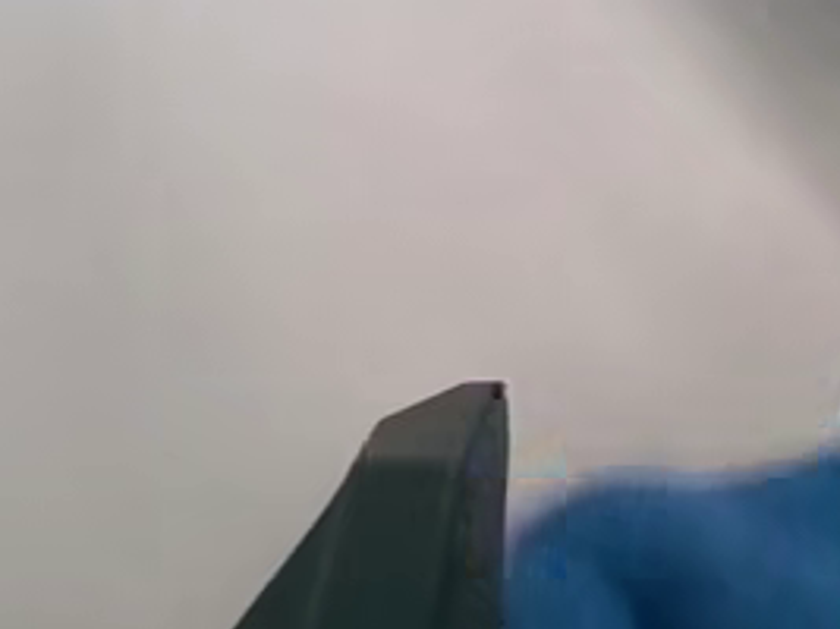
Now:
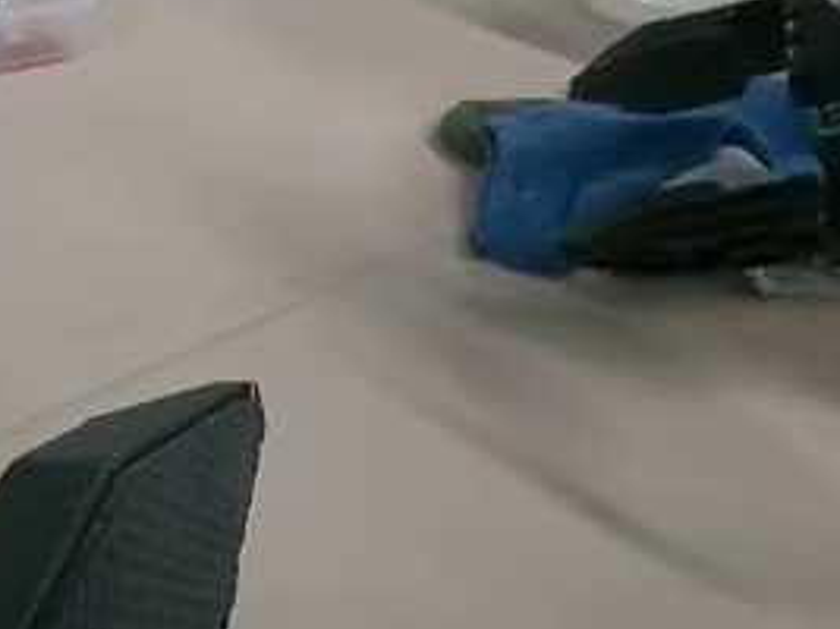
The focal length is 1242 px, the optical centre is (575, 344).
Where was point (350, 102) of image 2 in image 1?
out of view
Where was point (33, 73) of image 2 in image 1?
out of view
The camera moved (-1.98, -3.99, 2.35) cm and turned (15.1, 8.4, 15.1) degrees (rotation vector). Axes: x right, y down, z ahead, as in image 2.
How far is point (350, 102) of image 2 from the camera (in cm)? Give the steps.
Same point in image 1: out of view, so can't triangulate
Estimated depth ≈ 47.7 cm
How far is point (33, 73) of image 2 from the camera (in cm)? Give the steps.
Same point in image 1: out of view, so can't triangulate
Estimated depth ≈ 47.4 cm
